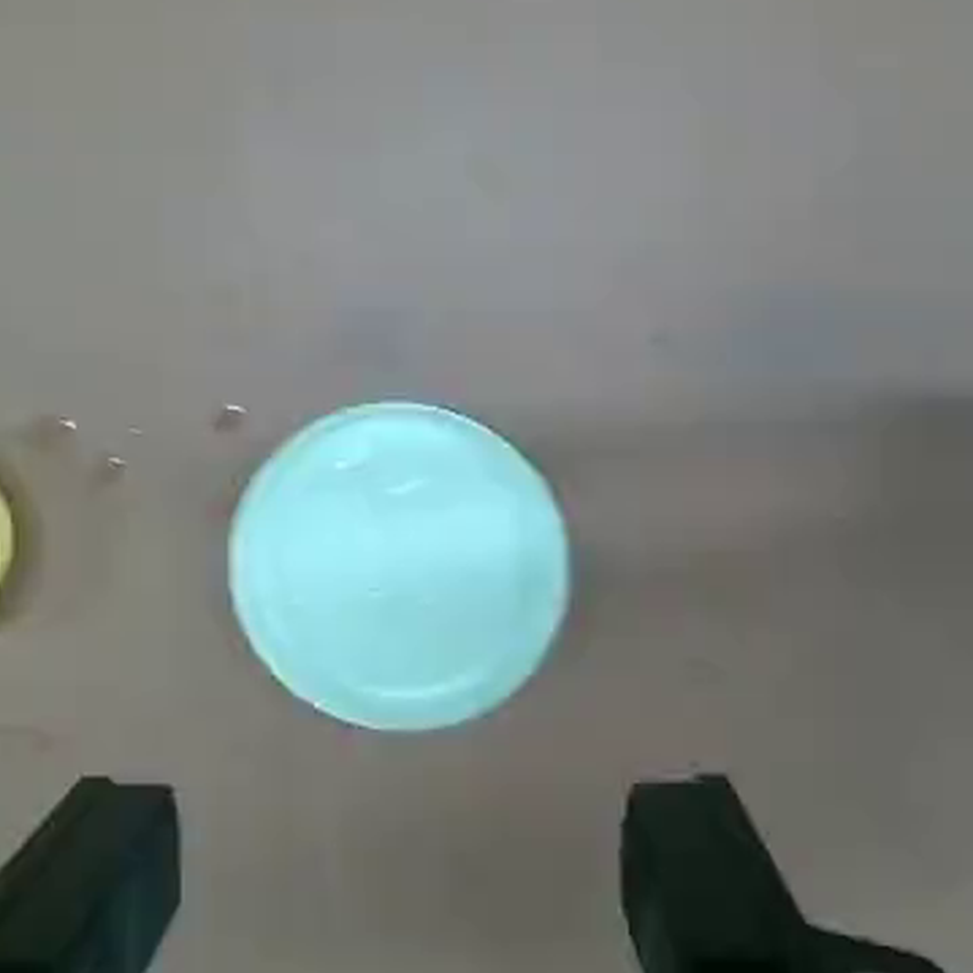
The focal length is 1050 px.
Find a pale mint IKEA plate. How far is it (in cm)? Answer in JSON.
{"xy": [397, 532], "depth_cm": 58.6}
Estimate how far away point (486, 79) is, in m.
0.55
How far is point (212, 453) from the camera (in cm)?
58.4
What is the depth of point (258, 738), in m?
0.61
